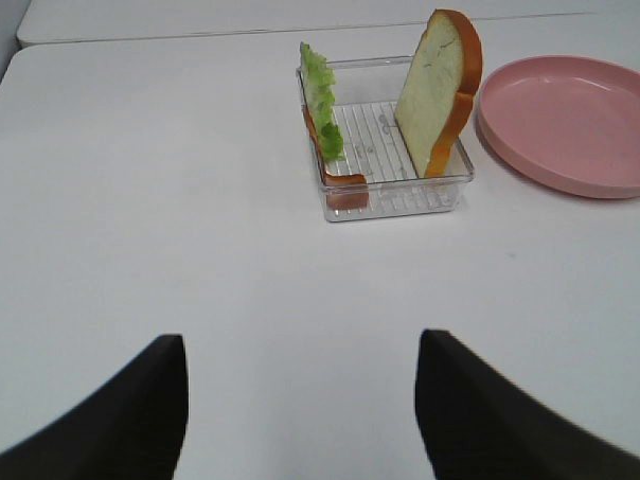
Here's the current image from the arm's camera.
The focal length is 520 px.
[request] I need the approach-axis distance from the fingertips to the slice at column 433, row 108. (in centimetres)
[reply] That'd be 37.9 centimetres.
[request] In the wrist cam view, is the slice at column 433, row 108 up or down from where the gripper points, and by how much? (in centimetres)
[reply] About 0.8 centimetres up.
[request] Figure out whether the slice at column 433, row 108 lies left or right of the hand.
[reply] Confirmed: right.
